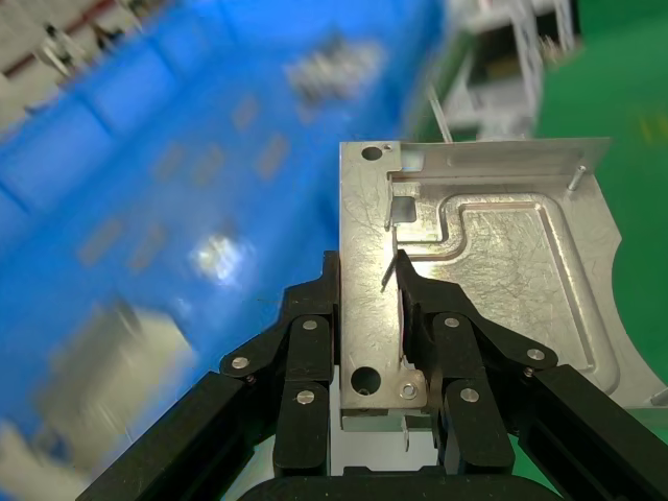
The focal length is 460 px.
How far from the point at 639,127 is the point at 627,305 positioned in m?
0.296

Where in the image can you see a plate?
(485, 277)

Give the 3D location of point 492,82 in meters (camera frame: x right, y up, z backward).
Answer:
(0.587, 0.622, -1.685)

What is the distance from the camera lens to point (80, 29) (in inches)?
147.94

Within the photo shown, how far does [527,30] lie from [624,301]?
51.4 centimetres

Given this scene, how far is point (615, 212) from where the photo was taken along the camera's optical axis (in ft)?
1.744

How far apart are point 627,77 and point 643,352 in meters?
0.478

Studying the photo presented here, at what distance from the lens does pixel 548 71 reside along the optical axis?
0.796 m

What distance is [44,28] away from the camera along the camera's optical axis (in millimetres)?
3533

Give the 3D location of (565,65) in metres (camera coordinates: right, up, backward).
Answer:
(0.397, 0.319, -0.778)

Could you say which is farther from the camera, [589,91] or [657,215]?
[589,91]

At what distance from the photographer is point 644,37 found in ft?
2.414

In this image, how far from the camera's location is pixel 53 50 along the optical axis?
358.9 cm

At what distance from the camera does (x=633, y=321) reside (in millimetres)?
433

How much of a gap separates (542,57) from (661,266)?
0.475 m

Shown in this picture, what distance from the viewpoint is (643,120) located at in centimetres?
61.1
